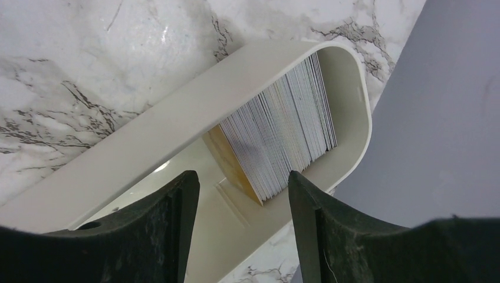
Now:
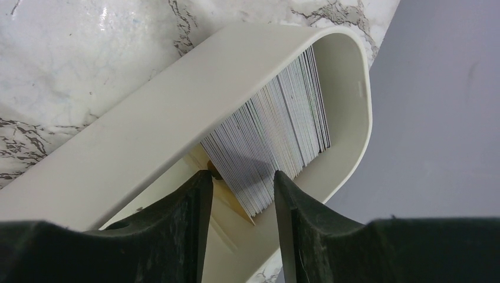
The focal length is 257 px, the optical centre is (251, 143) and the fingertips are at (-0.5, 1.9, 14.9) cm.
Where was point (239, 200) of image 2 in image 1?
[252, 184]
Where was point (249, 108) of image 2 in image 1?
[261, 100]
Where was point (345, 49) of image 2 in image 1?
[344, 60]
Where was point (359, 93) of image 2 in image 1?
[359, 98]
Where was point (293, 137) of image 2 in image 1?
[302, 133]
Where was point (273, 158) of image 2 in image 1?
[283, 150]
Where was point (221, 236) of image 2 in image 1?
[236, 214]
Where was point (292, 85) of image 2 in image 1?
[300, 88]
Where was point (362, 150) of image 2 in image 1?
[363, 149]
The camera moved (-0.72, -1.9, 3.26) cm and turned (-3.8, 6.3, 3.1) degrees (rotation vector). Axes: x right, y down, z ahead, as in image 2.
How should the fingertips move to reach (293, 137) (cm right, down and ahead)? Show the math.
Same point in image 1: (302, 133)
Lens distortion: small
With the camera's turn undone = (302, 133) rotated by (3.8, -6.3, -3.1) degrees = (272, 114)
Shift in y = 114 - 137 = -23 px
Pixels from centre = 114 - 143 = -29 px
Depth = (focal length * move down - pixels from centre * move ahead) / shift = (257 * (-1.9) - (-29) * 3.26) / (-23) = (-488.3 - (-94.54)) / (-23) = -393.76 / (-23) = 17.1 cm
Right of the camera = (x - centre x) * depth / focal length = (293 - 251) * 17.1 / 257 = 2.8 cm
Down from the camera = (y - centre y) * depth / focal length = (137 - 143) * 17.1 / 257 = -0.4 cm
From the fingertips = (right, down, depth) - fingertips = (2.8, -0.4, 17.1) - (-0.5, 1.9, 14.9) = (3.3, -2.3, 2.2) cm
Between the fingers? no
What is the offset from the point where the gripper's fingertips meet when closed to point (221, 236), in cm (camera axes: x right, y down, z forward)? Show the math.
Same point in image 1: (236, 214)
Lens distortion: small
With the camera's turn undone = (236, 214) rotated by (3.8, -6.3, -3.1) degrees = (211, 198)
Shift in y = 198 - 236 = -38 px
Pixels from centre = 198 - 143 = 55 px
Depth = (focal length * move down - pixels from centre * move ahead) / shift = (257 * (-1.9) - 55 * 3.26) / (-38) = (-488.3 - 179.3) / (-38) = -667.6 / (-38) = 17.6 cm
Right of the camera = (x - centre x) * depth / focal length = (221 - 251) * 17.6 / 257 = -2.1 cm
Down from the camera = (y - centre y) * depth / focal length = (236 - 143) * 17.6 / 257 = 6.4 cm
From the fingertips = (right, down, depth) - fingertips = (-2.1, 6.4, 17.6) - (-0.5, 1.9, 14.9) = (-1.6, 4.5, 2.7) cm
Between the fingers? no
